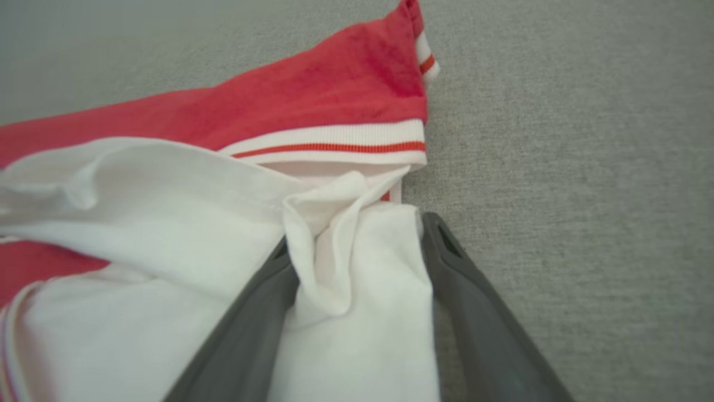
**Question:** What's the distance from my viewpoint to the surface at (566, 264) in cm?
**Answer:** approximately 8.1 centimeters

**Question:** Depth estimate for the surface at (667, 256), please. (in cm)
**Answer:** approximately 7.6 centimeters

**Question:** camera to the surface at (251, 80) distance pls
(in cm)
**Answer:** approximately 11.9 centimeters

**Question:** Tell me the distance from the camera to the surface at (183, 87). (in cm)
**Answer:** approximately 17.1 centimeters

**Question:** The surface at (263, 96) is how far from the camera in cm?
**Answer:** approximately 11.6 centimeters

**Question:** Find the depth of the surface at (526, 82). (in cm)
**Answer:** approximately 12.2 centimeters

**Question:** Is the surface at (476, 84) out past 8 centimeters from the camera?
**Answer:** yep

